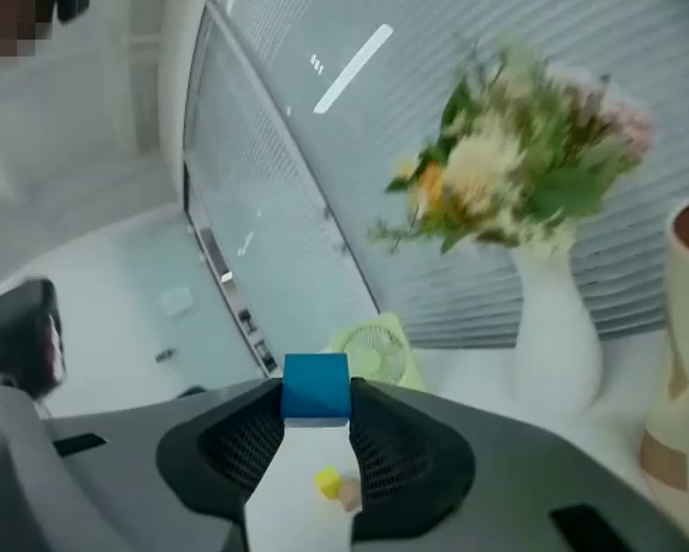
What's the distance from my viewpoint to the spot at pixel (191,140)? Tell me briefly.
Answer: Somewhere near 104.6 cm.
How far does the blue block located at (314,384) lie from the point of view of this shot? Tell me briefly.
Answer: 9.5 cm from the camera.
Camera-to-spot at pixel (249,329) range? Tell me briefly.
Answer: Close to 203.7 cm.
